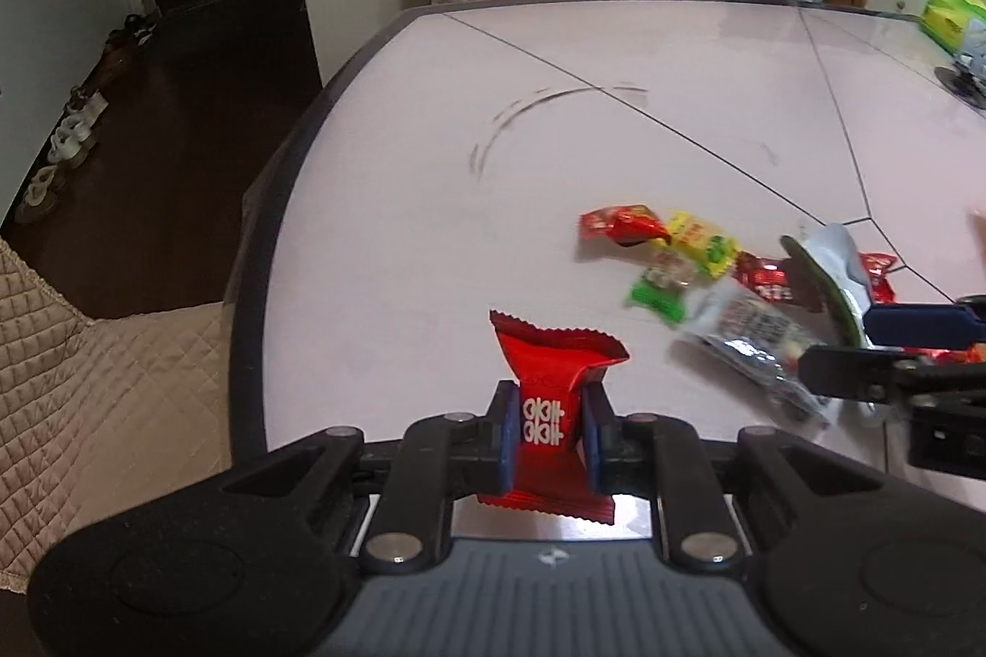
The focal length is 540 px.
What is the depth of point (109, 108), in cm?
157.3
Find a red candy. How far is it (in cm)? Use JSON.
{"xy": [628, 227], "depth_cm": 28.4}
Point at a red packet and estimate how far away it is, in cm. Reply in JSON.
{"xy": [552, 364], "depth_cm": 15.7}
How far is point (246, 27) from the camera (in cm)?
193.7
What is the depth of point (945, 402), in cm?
11.8
